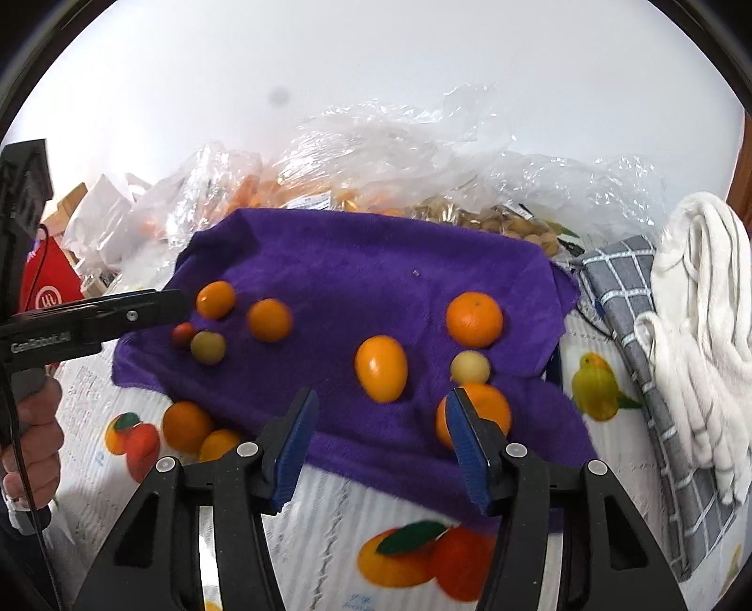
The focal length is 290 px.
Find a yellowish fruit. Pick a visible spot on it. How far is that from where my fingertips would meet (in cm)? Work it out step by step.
Where the fingertips would meet: at (383, 400), depth ≈ 12.9 cm
Yellowish fruit: at (468, 368), depth ≈ 17.1 cm
Ahead = object depth - fingertip depth = 17.1 - 12.9 = 4.2 cm
Right of the fingertips ≈ 5.2 cm
Down from the fingertips ≈ -0.7 cm
Straight-line distance = √(ahead² + right² + down²) = √(4.2² + 5.2² + (-0.7)²) = 6.7 cm
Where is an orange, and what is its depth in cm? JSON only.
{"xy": [473, 315], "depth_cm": 18.8}
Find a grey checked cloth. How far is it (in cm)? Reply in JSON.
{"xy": [614, 274], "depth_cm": 19.9}
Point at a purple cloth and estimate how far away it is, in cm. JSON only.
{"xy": [353, 278], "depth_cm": 25.2}
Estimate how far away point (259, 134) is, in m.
0.327
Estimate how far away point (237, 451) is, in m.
0.070
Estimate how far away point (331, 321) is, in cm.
22.2
